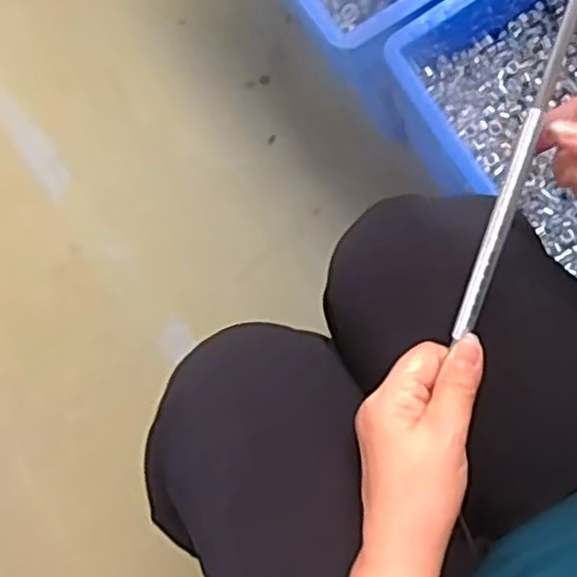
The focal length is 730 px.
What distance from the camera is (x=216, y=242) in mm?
939

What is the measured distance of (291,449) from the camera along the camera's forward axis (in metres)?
0.481

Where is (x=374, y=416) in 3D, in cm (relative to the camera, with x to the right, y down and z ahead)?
(5.0, 7.0, 41.1)

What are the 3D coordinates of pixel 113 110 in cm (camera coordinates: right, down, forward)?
(-21.2, -23.0, 98.3)

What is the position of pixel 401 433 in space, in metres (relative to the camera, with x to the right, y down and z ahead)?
(0.063, 0.077, 0.399)

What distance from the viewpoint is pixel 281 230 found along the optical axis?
0.932 metres

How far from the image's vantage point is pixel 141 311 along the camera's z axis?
93.1cm

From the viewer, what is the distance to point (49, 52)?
101.6 cm

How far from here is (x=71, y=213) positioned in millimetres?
993

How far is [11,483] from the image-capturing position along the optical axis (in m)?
1.027

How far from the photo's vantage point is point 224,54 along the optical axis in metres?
0.963

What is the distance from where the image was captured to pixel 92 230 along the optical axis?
979 millimetres

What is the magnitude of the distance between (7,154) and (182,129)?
0.736 feet
